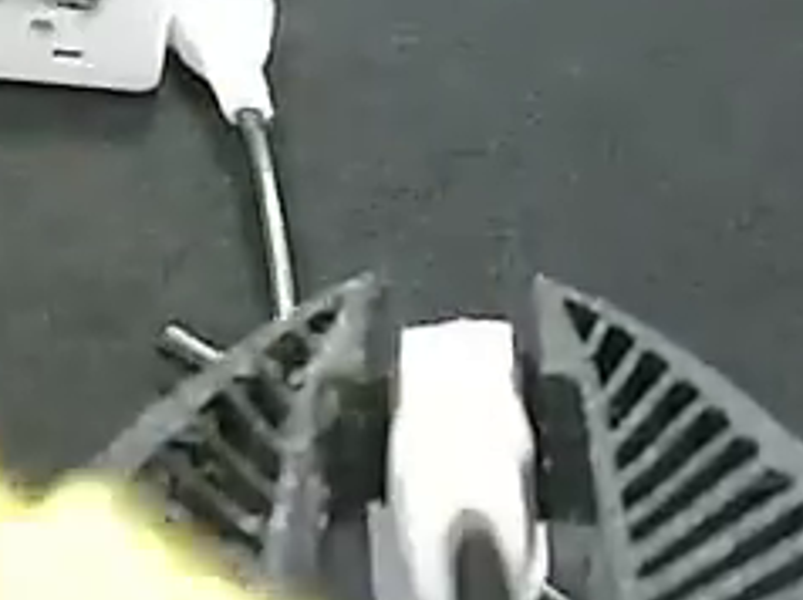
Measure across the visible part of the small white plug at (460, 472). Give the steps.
Real size ≈ 1.2 cm
Edge pixels: (387, 479), (535, 466)
Size in pixels = sqrt((535 - 387)^2 + (479 - 466)^2) = 149 px
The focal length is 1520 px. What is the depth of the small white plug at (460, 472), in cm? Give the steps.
Distance = focal length * real size / size in pixels = 1520 * 1.2 / 149 = 12.2 cm
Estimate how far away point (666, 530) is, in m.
0.101
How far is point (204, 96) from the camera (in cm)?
32.2
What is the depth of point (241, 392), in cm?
11.4
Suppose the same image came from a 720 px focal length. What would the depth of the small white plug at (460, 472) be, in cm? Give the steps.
Distance = focal length * real size / size in pixels = 720 * 1.2 / 149 = 5.8 cm
